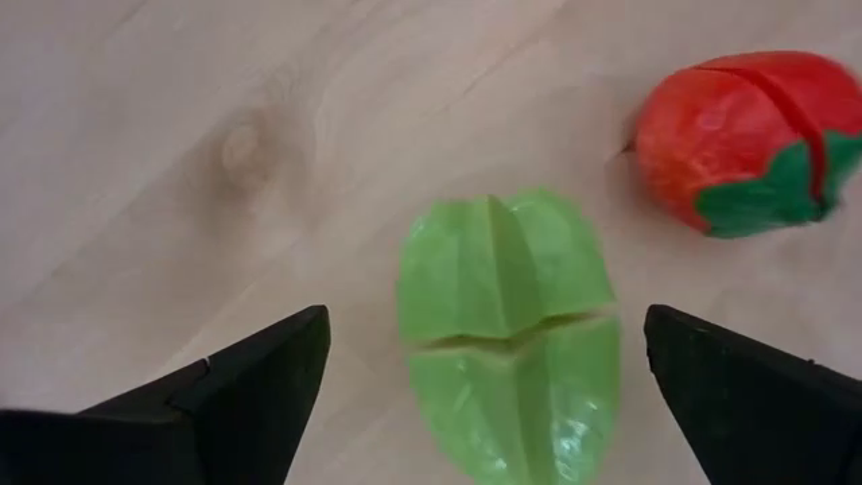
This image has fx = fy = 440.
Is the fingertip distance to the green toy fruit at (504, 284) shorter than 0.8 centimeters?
Nope

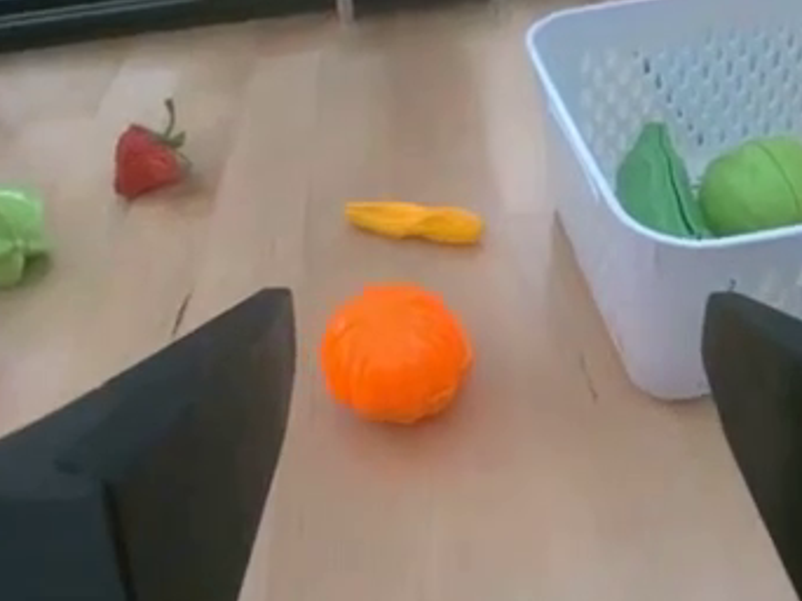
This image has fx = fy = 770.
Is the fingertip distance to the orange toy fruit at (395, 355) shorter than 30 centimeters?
Yep

